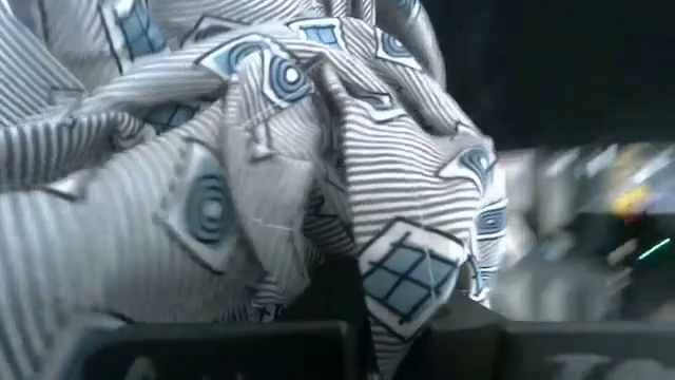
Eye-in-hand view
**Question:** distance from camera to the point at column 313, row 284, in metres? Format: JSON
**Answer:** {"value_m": 0.073}

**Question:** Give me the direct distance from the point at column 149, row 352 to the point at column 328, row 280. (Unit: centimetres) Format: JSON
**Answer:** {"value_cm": 4.3}

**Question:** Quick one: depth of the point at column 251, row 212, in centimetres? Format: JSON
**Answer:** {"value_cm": 8.4}

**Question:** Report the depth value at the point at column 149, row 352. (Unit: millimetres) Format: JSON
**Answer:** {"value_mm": 35}

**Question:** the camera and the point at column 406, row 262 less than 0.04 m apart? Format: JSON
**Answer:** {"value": false}

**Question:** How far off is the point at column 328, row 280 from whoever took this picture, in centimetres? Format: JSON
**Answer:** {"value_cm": 7.5}

